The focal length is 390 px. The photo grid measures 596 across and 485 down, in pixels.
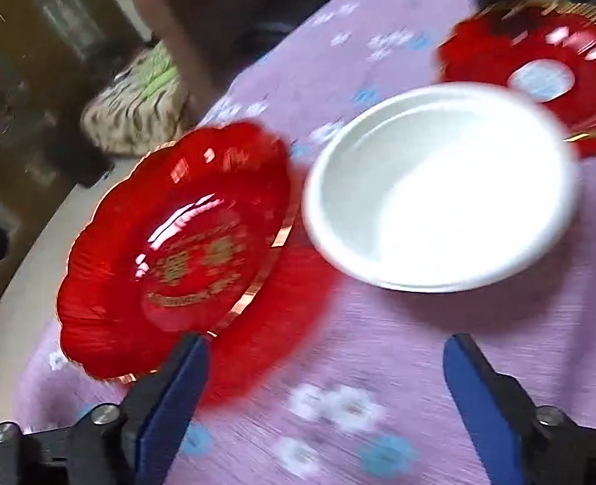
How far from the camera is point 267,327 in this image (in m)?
0.22

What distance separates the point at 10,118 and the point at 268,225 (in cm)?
307.4

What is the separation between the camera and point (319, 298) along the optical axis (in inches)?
8.40

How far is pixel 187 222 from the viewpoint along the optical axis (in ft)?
0.94

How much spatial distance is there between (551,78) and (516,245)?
0.19m

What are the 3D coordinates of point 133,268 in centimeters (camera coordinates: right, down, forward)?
(-12.8, 2.0, 28.0)

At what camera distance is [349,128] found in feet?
0.71

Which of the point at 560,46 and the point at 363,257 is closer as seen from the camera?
the point at 363,257

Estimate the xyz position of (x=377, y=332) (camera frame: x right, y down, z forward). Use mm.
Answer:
(40, 45, 188)

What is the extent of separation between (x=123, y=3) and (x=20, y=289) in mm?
2428

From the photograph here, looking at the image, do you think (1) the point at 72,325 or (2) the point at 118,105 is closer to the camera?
(1) the point at 72,325

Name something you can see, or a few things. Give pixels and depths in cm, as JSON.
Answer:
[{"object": "purple flowered tablecloth", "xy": [581, 395], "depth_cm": 12.2}, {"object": "red plate", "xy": [181, 245], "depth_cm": 28.1}, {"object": "white bowl", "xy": [440, 182], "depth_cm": 21.3}]

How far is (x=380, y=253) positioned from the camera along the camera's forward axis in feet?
0.66

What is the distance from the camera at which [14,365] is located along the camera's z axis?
1.76 m

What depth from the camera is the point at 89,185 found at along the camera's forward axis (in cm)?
252.8

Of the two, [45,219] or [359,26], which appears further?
[45,219]

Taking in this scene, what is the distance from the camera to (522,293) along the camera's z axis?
6.37 inches

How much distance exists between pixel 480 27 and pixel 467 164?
0.15 metres
